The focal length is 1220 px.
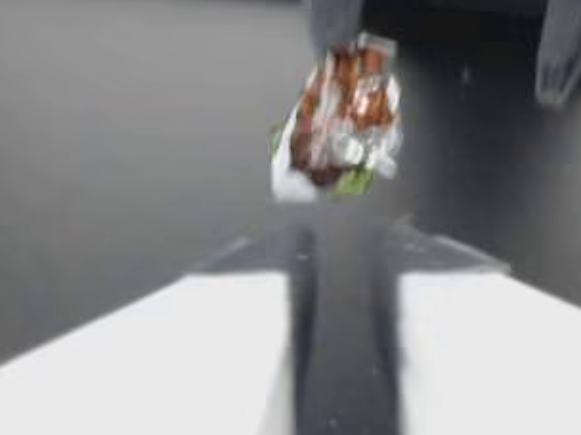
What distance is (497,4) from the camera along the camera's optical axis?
58.5 centimetres

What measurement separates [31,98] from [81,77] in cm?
2.6

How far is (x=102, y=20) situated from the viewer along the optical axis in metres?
0.604

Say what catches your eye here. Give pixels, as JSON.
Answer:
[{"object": "candy", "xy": [341, 121]}]

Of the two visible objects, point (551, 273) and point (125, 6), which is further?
point (125, 6)

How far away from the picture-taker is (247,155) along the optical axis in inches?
20.45

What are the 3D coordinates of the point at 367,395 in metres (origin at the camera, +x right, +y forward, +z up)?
(0.026, 0.415, -0.061)

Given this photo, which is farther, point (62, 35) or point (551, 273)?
point (62, 35)

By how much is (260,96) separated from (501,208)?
0.417 feet

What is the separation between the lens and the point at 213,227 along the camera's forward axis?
48.2 centimetres

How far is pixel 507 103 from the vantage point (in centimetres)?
55.0

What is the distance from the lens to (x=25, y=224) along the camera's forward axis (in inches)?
19.08

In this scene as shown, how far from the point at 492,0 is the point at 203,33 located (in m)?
0.141

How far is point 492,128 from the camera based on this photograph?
0.535 metres

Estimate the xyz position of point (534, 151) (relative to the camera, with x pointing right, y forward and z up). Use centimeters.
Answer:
(10.5, 52.2, 2.8)

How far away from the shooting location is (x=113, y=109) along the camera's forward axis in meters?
0.544

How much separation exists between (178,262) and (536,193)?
0.491 feet
